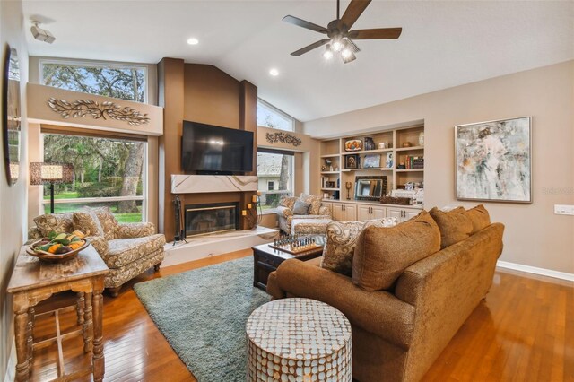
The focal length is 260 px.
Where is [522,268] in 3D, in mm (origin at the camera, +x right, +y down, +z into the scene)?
(3419, 1127, 3818)

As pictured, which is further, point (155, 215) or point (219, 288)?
point (155, 215)

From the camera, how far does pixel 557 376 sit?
5.91ft

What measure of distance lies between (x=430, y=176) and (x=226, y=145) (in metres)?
3.76

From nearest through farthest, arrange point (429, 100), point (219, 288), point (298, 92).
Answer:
point (219, 288) < point (429, 100) < point (298, 92)

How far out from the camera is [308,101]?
5.73m

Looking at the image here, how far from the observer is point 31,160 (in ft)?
11.5

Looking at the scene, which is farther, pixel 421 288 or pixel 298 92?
pixel 298 92

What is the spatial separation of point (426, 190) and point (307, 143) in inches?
119

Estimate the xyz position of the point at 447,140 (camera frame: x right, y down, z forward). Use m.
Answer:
(2.71, -0.85, 4.43)

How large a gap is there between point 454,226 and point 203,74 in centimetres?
476

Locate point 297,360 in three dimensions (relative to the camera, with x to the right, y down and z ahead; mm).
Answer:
(46, 757, 1177)

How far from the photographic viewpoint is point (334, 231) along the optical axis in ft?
5.98

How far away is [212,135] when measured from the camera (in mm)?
4805

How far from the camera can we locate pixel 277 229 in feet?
20.3

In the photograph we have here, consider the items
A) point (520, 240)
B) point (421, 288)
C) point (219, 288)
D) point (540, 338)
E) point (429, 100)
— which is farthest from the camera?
point (429, 100)

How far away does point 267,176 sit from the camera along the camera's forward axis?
248 inches

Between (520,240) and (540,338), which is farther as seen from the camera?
(520,240)

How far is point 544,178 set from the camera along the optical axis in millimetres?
3598

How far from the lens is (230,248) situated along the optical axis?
4.76 metres

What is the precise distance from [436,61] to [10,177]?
194 inches

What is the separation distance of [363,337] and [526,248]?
146 inches

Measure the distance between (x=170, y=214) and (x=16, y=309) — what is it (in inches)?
122
